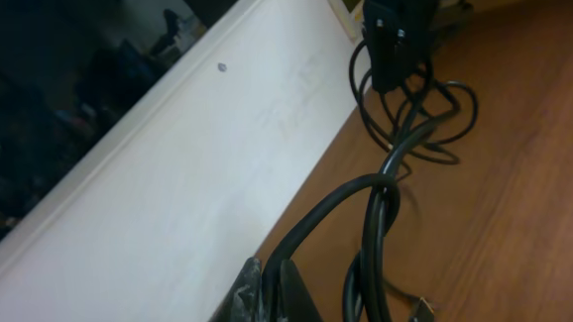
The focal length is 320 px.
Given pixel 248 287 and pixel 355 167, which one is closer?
pixel 248 287

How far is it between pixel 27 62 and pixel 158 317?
52.75 inches

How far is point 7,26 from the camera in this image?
128.1 centimetres

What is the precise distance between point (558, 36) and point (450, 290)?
55.1cm

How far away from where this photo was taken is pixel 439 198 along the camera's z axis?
54.5cm

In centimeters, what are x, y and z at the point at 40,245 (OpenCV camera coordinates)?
(-37.9, 13.0, 47.7)

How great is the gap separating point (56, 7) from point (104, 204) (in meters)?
1.324

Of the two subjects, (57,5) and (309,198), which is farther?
(57,5)

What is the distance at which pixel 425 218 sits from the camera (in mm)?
535

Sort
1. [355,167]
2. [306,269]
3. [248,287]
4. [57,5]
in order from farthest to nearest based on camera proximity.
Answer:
1. [57,5]
2. [355,167]
3. [306,269]
4. [248,287]

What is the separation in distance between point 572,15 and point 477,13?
231 millimetres

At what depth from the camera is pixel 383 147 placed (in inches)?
26.55

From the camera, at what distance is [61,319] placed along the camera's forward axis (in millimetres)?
502

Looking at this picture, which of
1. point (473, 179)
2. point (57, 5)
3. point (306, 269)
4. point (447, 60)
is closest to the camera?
point (473, 179)

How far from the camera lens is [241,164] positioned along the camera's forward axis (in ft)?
2.243

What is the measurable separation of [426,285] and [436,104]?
0.404m

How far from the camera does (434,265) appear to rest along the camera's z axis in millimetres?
475

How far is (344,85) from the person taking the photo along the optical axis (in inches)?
33.69

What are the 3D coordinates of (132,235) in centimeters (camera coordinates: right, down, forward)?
(-27.3, 13.2, 55.9)

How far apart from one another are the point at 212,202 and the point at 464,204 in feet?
1.481

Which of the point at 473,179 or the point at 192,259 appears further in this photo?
the point at 192,259

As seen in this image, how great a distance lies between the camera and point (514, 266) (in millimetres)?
416

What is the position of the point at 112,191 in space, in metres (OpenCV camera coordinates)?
(-0.295, 0.052, 0.533)
